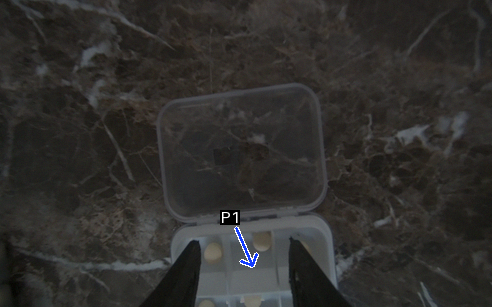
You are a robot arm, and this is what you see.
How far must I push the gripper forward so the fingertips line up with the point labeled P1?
0.8 cm
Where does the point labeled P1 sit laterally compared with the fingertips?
0.6 cm right
